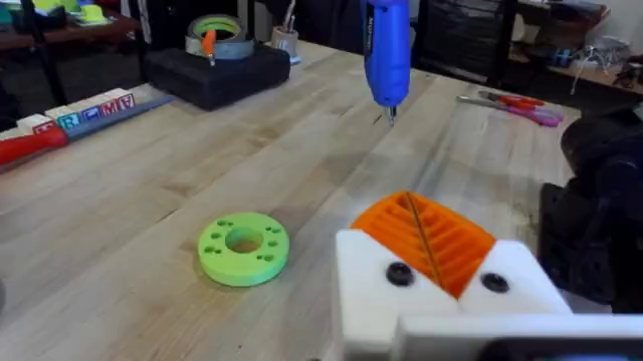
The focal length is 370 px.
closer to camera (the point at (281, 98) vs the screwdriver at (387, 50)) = screwdriver at (387, 50)
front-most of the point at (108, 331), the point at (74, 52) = point at (108, 331)
